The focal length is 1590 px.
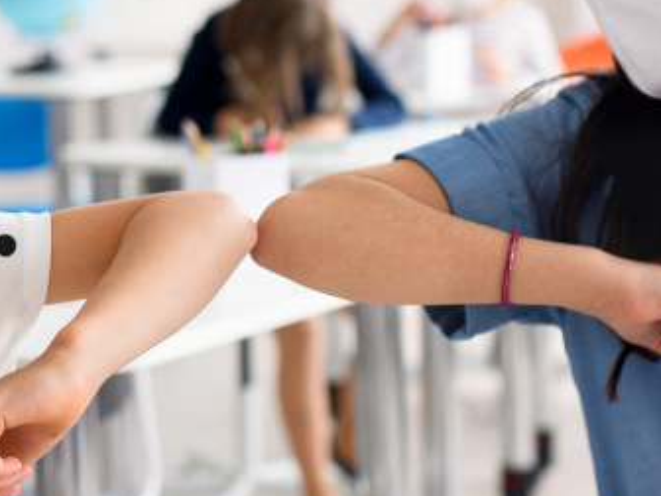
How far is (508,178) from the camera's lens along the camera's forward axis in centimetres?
122

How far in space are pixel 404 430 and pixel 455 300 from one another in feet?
3.10

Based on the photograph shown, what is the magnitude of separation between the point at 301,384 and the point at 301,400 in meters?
0.03

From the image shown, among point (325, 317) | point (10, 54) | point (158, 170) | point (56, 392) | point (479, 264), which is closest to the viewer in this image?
point (56, 392)

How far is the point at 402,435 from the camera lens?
204cm

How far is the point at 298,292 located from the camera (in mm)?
1678

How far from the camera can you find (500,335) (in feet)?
10.5

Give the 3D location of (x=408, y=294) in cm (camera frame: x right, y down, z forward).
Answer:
(5, 3, 114)

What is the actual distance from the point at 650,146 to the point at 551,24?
15.8 feet

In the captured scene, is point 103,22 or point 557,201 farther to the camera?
point 103,22

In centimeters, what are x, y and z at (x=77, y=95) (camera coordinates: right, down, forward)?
(-61, -37, 380)

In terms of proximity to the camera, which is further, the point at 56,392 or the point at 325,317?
the point at 325,317

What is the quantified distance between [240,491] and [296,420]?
0.96 feet

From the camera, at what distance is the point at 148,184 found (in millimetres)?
2834

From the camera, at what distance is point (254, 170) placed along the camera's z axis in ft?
6.02

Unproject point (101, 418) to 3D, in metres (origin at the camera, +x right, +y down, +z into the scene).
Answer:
(-0.23, 0.17, 1.56)

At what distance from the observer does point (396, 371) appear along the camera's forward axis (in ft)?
6.80

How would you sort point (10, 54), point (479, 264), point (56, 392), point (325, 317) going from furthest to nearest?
1. point (10, 54)
2. point (325, 317)
3. point (479, 264)
4. point (56, 392)

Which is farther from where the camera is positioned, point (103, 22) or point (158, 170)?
point (103, 22)

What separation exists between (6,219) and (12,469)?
29 cm

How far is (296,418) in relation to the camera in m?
2.86

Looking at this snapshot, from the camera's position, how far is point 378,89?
3.21 meters

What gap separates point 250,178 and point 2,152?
2.50 meters
